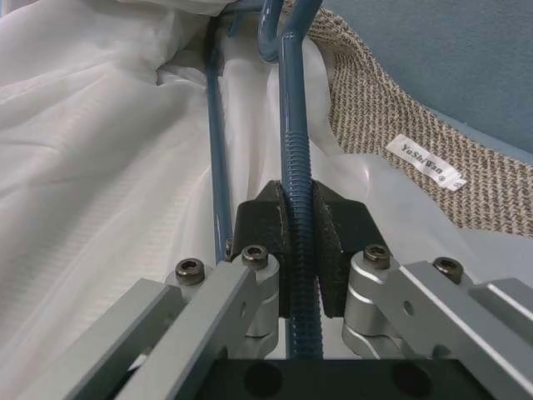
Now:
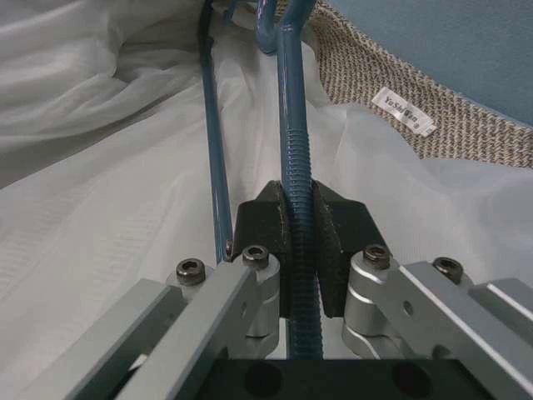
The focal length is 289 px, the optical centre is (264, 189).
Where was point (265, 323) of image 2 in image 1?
on the gripper
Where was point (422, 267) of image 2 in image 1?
on the gripper
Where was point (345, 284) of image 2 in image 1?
on the gripper
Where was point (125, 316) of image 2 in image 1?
on the gripper
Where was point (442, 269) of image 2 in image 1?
on the gripper
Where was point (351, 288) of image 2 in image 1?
on the gripper
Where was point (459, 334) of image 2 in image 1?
on the gripper
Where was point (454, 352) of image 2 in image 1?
on the gripper
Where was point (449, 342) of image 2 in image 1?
on the gripper
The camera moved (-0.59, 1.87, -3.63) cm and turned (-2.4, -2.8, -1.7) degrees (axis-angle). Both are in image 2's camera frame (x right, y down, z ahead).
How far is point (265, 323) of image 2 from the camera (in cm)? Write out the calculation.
In image 1: it moves with the camera, so can't triangulate
Depth ≈ 10.8 cm
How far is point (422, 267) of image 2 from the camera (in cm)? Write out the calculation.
In image 1: it moves with the camera, so can't triangulate
Depth ≈ 9.2 cm
